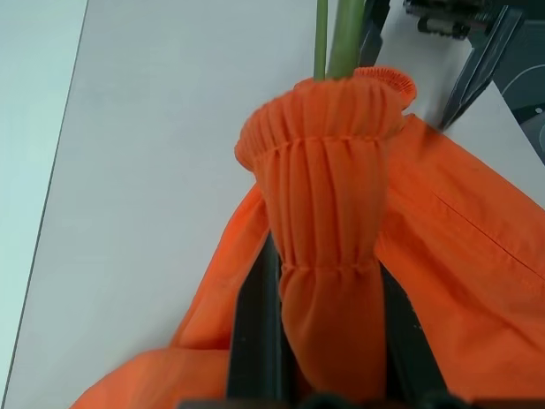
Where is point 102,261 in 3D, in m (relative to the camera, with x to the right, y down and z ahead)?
(-0.119, 0.040, 0.244)

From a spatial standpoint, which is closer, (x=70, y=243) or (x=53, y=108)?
(x=70, y=243)

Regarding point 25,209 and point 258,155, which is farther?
point 25,209

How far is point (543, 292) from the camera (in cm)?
16.9

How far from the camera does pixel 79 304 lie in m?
0.233

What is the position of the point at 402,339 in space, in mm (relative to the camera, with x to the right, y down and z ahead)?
(23, 24, 61)

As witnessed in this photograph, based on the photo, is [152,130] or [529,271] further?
[152,130]

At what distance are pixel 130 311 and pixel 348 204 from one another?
208 mm

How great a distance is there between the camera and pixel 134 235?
0.248 m

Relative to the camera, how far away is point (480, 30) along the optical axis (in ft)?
0.732

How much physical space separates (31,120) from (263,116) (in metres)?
0.353

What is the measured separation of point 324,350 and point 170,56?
13.57 inches

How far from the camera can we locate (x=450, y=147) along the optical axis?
0.204 m

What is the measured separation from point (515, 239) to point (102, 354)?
0.803ft

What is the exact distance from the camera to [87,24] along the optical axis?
15.25 inches

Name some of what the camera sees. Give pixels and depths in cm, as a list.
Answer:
- gathered waistband [331, 222]: 5.7 cm

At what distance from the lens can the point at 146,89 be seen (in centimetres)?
32.2

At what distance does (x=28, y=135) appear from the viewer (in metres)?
0.318
